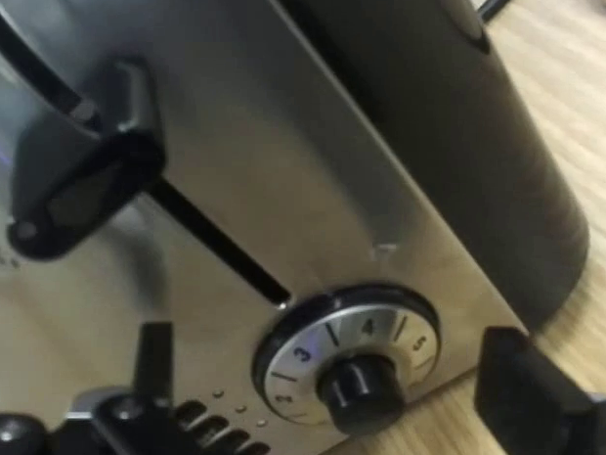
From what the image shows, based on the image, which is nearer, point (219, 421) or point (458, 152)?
point (458, 152)

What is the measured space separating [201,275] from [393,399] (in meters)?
0.06

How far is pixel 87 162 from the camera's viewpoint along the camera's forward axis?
0.11 m

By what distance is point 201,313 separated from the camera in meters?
0.17

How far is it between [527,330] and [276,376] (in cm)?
7.5

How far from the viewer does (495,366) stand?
0.16 m

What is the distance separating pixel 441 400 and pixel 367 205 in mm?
93

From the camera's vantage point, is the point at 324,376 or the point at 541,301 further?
the point at 541,301

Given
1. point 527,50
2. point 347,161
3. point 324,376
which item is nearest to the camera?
point 347,161

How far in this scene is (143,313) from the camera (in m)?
0.16

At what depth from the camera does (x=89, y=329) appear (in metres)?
0.16

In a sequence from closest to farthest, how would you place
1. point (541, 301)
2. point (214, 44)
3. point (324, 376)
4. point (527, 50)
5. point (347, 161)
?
point (214, 44), point (347, 161), point (324, 376), point (541, 301), point (527, 50)

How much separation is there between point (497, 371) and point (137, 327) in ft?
0.26

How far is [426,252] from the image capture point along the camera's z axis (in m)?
0.17

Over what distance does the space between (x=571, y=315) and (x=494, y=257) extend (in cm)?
4.9

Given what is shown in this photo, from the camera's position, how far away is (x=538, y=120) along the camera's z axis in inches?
10.63

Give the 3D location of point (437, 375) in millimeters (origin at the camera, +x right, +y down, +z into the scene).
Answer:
(37, 42, 206)

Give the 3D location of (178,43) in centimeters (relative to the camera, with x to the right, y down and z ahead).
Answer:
(-2.1, -3.1, 12.3)

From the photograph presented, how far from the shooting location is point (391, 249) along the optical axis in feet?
0.56

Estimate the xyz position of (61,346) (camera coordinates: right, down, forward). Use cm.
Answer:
(-5.6, 2.8, 16.0)

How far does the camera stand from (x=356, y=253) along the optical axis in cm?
16.8

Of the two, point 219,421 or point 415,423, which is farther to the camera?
point 415,423

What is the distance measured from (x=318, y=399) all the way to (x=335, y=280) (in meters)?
0.04
